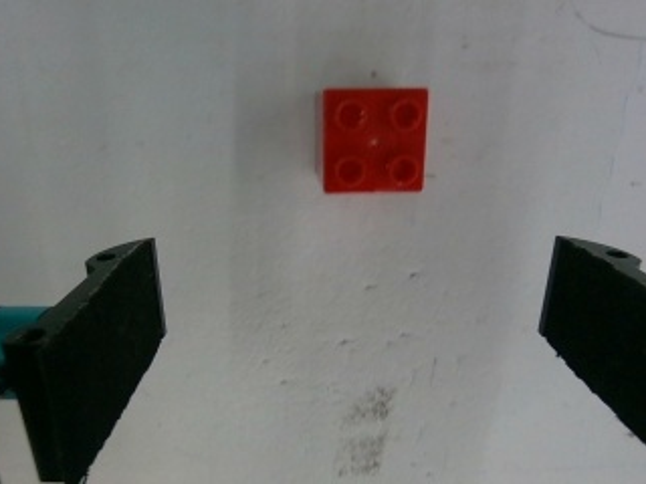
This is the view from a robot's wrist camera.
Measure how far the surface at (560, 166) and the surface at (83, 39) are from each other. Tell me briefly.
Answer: From the surface at (560, 166) to the surface at (83, 39) it is 191 mm.
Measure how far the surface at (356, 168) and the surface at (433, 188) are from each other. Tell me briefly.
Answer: From the surface at (356, 168) to the surface at (433, 188) it is 55 mm.
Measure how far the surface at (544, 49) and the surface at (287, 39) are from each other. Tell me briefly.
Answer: From the surface at (544, 49) to the surface at (287, 39) it is 98 mm.
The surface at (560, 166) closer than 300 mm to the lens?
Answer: Yes
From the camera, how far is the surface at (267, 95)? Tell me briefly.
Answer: From the lens, the surface at (267, 95) is about 166 mm away.
